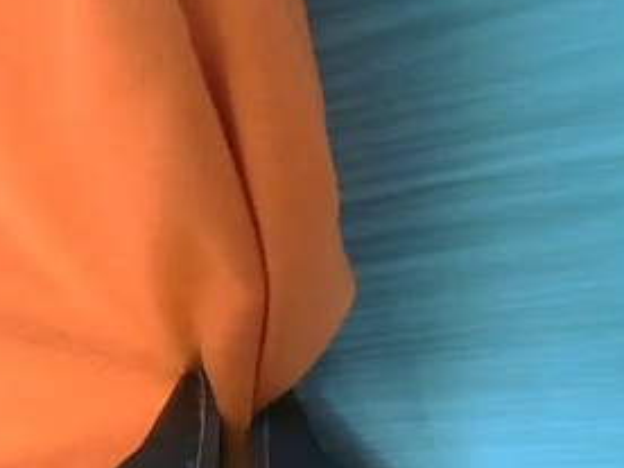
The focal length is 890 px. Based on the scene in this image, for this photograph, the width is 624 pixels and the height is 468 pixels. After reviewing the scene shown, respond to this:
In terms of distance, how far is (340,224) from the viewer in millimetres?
140

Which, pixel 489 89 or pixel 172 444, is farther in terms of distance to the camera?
pixel 489 89

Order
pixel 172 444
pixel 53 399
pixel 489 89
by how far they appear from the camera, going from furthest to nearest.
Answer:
pixel 53 399
pixel 489 89
pixel 172 444

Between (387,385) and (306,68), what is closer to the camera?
(306,68)

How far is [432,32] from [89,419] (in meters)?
0.084

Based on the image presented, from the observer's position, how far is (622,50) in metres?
0.121

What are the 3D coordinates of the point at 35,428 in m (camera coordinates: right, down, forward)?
(-0.049, 0.034, 0.152)

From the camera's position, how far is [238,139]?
0.119 m

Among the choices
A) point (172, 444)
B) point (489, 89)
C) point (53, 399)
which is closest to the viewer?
point (172, 444)

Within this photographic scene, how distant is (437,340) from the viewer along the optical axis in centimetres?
14.6

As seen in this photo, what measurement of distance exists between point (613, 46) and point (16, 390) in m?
0.108

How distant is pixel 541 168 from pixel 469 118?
1.3 centimetres

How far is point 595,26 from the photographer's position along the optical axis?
120 millimetres

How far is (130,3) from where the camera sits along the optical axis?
4.52 inches

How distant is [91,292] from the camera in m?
0.135

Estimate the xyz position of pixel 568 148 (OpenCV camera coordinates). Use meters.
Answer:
(0.036, -0.012, 0.128)

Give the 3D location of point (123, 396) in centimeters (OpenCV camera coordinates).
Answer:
(-3.2, 2.7, 14.5)

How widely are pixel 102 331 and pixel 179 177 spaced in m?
0.034

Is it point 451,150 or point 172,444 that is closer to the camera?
point 172,444

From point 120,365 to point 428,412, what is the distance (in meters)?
0.053

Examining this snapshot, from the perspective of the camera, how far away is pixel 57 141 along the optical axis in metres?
0.126

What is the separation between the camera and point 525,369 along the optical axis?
145mm

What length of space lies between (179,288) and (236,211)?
14 mm
